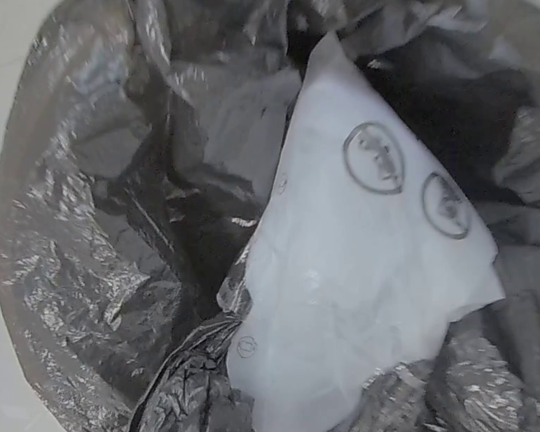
Q: Quick one: depth of the point at x=476, y=396?
A: about 4.0 inches
Q: How far off is the point at x=473, y=54 from whoever took this picture?
A: about 3.3 inches
Q: Find the distance between the point at x=504, y=349 and the camera.
A: about 4.0 inches
Q: Compute the depth of the point at x=464, y=98 in camera coordinates.
A: about 4.0 inches
Q: How far away does the point at x=508, y=120 sit from the point where this was shot?
A: about 3.7 inches
Q: Estimate the camera's range to the point at x=493, y=80.
A: about 3.5 inches
